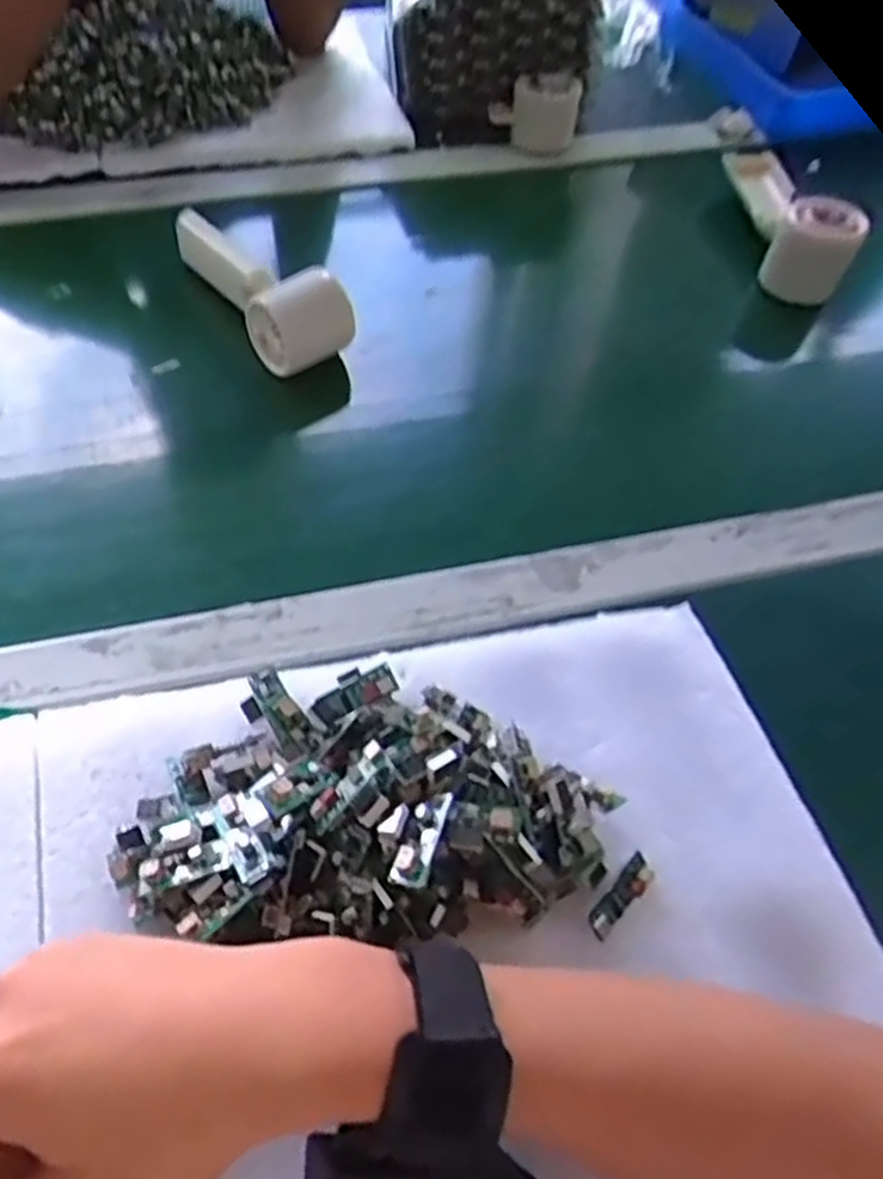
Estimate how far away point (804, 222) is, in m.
0.647
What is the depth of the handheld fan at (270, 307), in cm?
58.1
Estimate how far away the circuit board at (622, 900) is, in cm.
34.2
